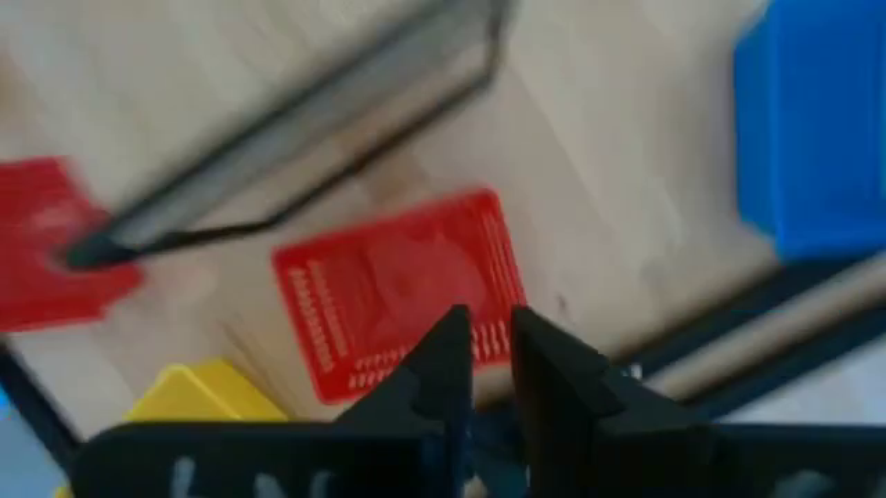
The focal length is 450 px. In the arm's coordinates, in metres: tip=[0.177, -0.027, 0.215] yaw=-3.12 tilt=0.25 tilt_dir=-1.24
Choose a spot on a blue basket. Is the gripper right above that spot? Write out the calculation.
Blue basket: at (810, 54)
Where the gripper would land: (480, 238)
Offset right in the image ≈ 0.214 m
Offset up in the image ≈ 0.126 m
Image right, in the arm's axes = (cos(yaw), sin(yaw)) = (cos(-3.12), sin(-3.12)) = (-1.000, -0.022)
Image up, in the arm's axes = (-sin(yaw), cos(yaw)) = (0.022, -1.000)
Move = offset right × image right + offset up × image up = 0.214 × (-1.000, -0.022) + 0.126 × (0.022, -1.000) = (-0.211, -0.131) m
Goal = tip + move = (0.177, -0.027) + (-0.211, -0.131) = (-0.034, -0.158) m
Distance to move = √((-0.211)² + (-0.131)²) = 0.248 m
Lined up (within 0.02 m)? 0.248 ≥ 0.02, so no
